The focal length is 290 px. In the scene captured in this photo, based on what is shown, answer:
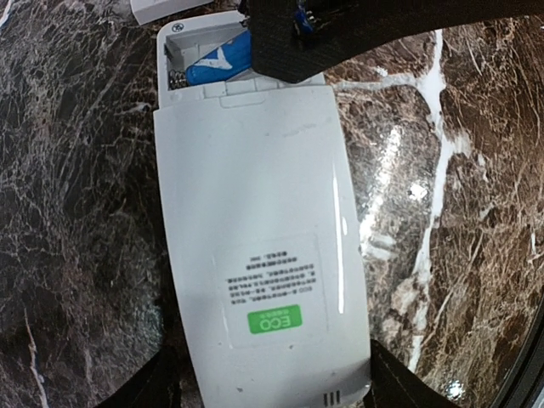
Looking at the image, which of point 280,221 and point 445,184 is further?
point 445,184

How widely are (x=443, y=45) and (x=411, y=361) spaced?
0.137 m

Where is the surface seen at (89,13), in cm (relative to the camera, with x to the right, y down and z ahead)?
(-7.7, -8.4, 9.2)

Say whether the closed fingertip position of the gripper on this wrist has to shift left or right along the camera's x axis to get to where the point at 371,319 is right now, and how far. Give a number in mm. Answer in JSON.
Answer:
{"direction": "right", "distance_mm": 37}

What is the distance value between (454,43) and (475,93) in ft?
0.083

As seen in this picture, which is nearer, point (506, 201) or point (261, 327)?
point (261, 327)

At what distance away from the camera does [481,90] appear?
0.100 m

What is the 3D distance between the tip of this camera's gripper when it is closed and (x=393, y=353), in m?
0.050

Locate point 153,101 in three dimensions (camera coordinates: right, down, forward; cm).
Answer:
(-4.0, -3.7, 9.4)

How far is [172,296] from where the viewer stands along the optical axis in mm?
95

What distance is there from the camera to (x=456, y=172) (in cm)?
9.9

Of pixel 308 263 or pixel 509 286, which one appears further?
pixel 509 286

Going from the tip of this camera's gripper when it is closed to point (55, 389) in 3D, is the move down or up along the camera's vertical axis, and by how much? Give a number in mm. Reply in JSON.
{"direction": "down", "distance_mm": 32}

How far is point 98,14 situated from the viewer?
93mm

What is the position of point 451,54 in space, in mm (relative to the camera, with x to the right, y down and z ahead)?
(83, -67, 99)

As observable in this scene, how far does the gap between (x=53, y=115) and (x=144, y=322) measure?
89mm

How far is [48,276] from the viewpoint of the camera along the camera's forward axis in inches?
3.65

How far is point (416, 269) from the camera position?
9.9cm

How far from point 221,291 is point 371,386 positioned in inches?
2.48

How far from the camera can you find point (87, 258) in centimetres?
9.4

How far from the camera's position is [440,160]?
9.9 centimetres

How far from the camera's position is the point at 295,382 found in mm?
78

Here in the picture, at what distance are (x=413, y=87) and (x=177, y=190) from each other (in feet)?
0.312

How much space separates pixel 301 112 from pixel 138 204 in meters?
0.061

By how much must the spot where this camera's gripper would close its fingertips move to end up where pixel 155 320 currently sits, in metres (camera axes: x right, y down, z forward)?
(-0.042, -0.013, 0.002)
